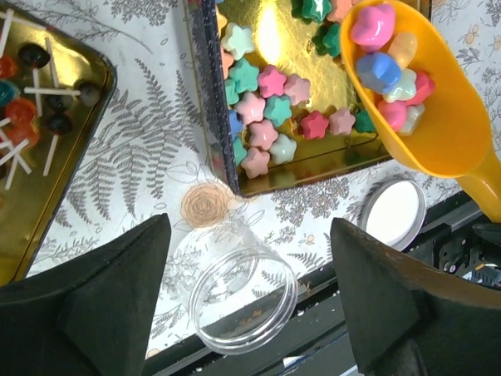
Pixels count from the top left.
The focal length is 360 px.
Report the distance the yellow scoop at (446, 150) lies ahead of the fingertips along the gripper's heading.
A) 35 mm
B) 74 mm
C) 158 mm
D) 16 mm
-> B) 74 mm
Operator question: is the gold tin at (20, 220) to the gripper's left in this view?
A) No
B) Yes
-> B) Yes
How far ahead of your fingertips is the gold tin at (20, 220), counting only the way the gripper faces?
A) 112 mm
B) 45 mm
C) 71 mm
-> B) 45 mm
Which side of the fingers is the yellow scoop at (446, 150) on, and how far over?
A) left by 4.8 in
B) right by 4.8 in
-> B) right by 4.8 in
